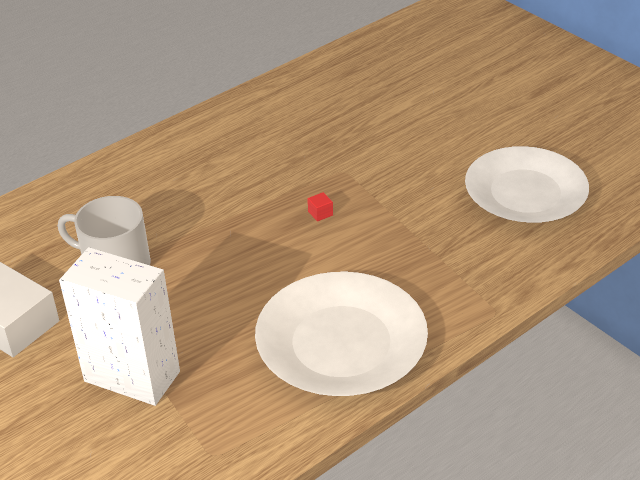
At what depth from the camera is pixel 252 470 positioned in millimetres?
1276

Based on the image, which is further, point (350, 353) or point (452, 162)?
point (452, 162)

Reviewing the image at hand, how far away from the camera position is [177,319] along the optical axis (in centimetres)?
146.0

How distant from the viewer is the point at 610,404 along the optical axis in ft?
6.95

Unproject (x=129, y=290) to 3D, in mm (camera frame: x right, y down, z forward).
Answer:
(-212, 56, 1252)

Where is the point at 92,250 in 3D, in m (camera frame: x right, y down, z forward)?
(-0.263, 0.012, 1.305)

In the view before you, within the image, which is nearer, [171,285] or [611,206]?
[171,285]

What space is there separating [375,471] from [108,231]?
739 mm

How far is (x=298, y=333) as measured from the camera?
142.9 centimetres

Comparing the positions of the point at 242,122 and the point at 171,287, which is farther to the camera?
the point at 242,122

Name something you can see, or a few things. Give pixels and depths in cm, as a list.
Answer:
- block [320,206]: 158.4 cm
- mug [108,224]: 154.8 cm

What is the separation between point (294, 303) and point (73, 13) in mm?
2074

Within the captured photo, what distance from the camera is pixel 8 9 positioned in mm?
3299

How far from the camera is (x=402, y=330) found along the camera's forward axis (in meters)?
1.42

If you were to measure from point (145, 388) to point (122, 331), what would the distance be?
0.301ft

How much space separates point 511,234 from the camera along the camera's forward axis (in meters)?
1.57

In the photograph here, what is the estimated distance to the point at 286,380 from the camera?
4.415 ft

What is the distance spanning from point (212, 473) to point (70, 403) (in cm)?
20.9
